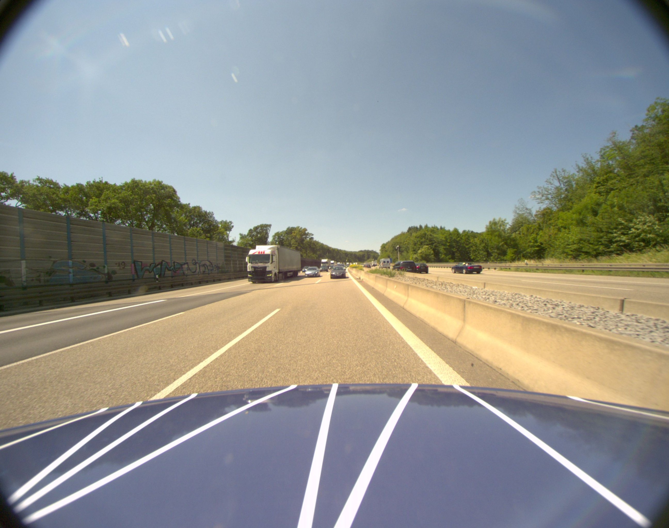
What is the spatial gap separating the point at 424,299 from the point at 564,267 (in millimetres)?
24257

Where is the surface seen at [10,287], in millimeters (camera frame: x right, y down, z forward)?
(-15296, 956, 11047)

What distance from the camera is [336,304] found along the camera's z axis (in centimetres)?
971

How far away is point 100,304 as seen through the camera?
41.9 ft

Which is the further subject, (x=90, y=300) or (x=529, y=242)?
(x=529, y=242)

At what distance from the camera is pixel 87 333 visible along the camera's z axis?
655 cm

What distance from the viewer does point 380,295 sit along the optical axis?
11.8 m

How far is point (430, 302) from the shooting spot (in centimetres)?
583

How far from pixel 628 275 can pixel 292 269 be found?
30.9m

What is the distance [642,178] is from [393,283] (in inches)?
1464

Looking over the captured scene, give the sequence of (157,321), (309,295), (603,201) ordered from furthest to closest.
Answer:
(603,201), (309,295), (157,321)

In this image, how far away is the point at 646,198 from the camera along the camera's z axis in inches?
870

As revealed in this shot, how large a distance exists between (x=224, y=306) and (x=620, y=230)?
34.8 metres

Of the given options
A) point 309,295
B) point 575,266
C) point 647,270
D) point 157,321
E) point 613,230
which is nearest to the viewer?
point 157,321

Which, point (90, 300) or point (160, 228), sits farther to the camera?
point (160, 228)

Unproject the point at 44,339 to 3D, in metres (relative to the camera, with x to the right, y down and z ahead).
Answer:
(-7.54, 1.89, 6.09)

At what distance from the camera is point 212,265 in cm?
2840

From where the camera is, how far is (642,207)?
21787 mm

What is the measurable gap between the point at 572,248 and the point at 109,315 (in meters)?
43.4

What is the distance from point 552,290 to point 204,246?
30.1 m

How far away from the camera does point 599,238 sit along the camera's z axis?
24.5 metres

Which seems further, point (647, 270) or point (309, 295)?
point (647, 270)

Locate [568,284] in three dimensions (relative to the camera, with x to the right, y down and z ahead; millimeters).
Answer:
(13271, 1000, 13409)
